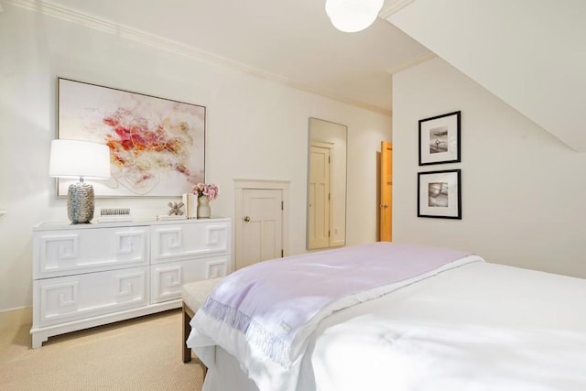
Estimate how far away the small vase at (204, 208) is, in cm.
271.0
